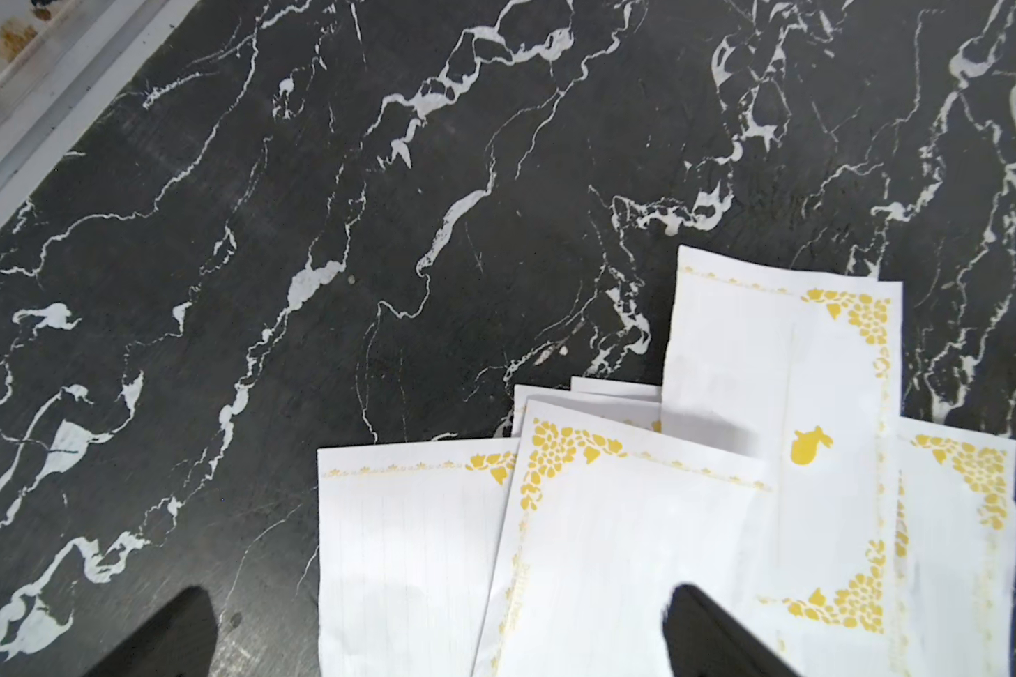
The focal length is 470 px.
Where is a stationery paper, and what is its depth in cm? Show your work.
Position in the image: (411, 500)
Opposite edges: (319, 608), (483, 607)
Size in the image = √((483 - 319)² + (608 - 607)²) = 164 px
Real size ≈ 6.5 cm
Depth = focal length × real size / size in the image = 470 × 6.5 / 164 = 18.6 cm
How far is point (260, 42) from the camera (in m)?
0.21
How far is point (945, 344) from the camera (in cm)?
23.4
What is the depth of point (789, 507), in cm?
19.8
